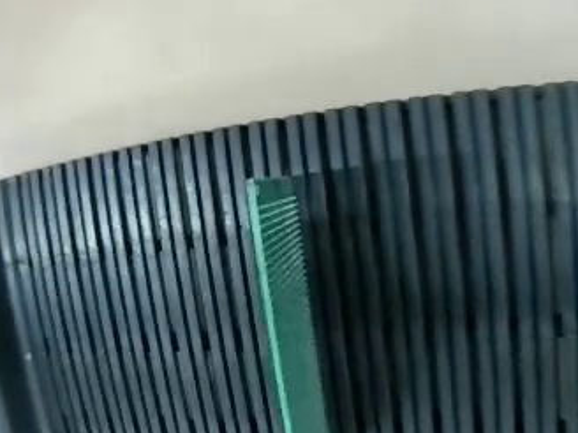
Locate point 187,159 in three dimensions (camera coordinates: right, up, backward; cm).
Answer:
(-4.1, 2.3, -25.6)

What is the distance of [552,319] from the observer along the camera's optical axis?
0.21 m

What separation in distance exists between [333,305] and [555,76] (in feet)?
0.40

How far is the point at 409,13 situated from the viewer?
241 mm

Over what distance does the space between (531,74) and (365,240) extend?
8.9cm

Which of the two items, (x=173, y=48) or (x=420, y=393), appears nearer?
(x=420, y=393)

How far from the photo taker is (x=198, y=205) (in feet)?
0.84

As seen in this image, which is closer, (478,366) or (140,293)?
(478,366)

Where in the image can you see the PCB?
[289,368]

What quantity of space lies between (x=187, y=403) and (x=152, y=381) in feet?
0.07

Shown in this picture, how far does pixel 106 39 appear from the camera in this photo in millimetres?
295

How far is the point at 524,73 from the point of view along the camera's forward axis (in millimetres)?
226

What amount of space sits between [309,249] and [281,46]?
0.09 metres

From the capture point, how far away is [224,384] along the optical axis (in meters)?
0.26

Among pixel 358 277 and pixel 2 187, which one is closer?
pixel 358 277

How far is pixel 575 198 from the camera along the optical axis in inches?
8.01

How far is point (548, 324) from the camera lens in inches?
8.25

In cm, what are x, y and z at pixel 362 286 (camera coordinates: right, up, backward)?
(2.7, -2.6, -23.6)
